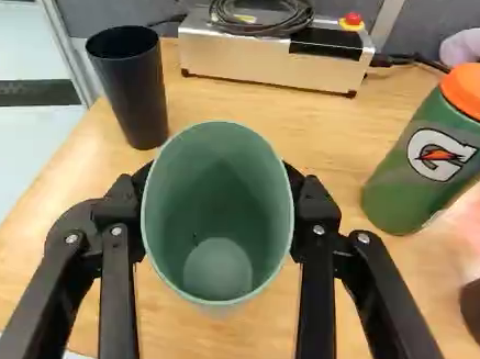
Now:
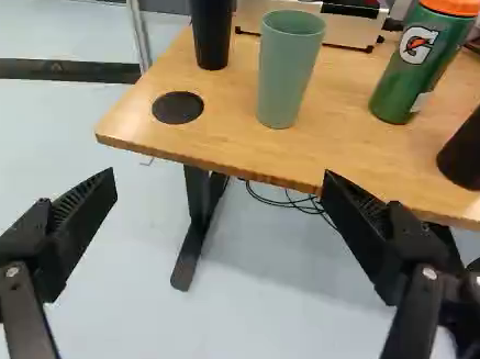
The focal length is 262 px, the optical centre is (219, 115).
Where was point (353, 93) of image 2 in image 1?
[337, 173]
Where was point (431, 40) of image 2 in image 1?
[462, 157]
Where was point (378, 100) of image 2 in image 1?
[374, 199]
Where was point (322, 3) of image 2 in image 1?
[290, 42]
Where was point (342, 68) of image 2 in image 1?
[320, 128]
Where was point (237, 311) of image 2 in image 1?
out of view
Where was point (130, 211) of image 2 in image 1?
hidden
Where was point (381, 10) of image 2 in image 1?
[365, 50]
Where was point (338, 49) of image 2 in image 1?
[312, 94]
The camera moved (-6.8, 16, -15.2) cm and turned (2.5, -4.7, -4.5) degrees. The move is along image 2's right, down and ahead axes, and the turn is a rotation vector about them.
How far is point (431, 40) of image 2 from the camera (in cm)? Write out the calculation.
Same point in image 1: (462, 157)
Lens distortion: small
With the camera's turn undone = (462, 157) rotated by (-2.5, 4.7, 4.5) degrees = (503, 195)
Parallax in y = 195 - 40 = 155 px
Pixels from centre = 195 - 115 = 80 px
Depth = (focal length · move down - pixels from centre · move ahead) / parallax = (262 · 16 - 80 · (-15.2)) / 155 = (4192 - (-1216)) / 155 = 5408 / 155 = 34.9 cm
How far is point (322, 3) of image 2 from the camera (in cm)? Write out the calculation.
Same point in image 1: (290, 42)
Lens distortion: small
With the camera's turn undone = (290, 42) rotated by (-2.5, 4.7, 4.5) degrees = (318, 59)
Parallax in y = 59 - 3 = 56 px
Pixels from centre = 59 - 115 = -56 px
Depth = (focal length · move down - pixels from centre · move ahead) / parallax = (262 · 16 - (-56) · (-15.2)) / 56 = (4192 - 851.2) / 56 = 3340.8 / 56 = 59.7 cm
